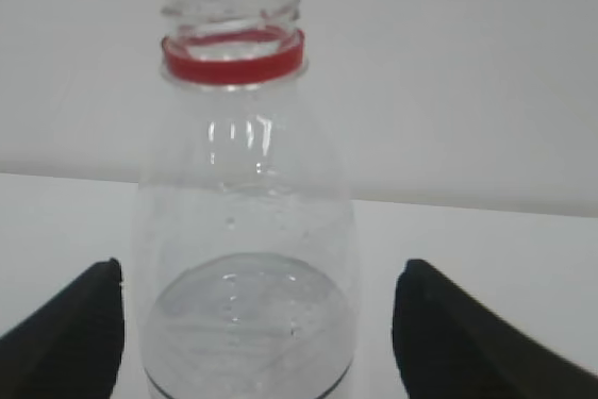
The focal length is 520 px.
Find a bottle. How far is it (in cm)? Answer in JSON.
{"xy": [277, 269], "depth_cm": 36.8}
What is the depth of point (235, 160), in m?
0.446
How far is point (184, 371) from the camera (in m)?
0.135
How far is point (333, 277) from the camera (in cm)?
35.9
